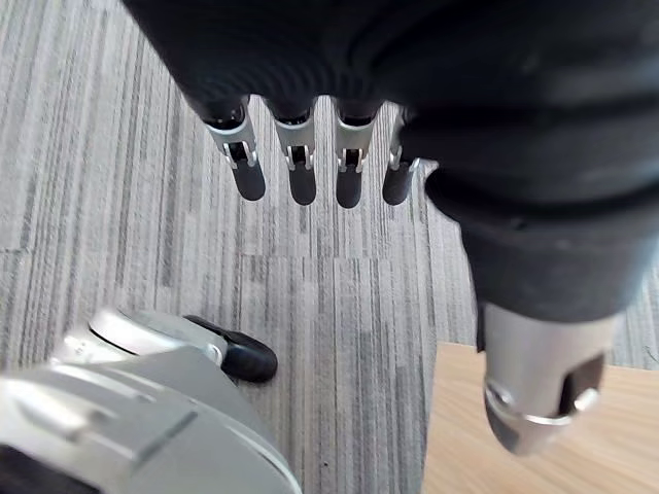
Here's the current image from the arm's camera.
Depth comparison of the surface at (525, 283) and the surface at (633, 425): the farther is the surface at (633, 425).
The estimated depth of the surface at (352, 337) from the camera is 62.2 centimeters.
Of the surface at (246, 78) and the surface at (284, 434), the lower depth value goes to the surface at (246, 78).
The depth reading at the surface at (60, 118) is 52.1 centimeters.
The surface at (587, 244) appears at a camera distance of 4.5 centimeters.
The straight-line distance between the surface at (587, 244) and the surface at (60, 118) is 72.9 centimeters.
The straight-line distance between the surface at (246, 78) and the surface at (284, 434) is 60.9 centimeters.
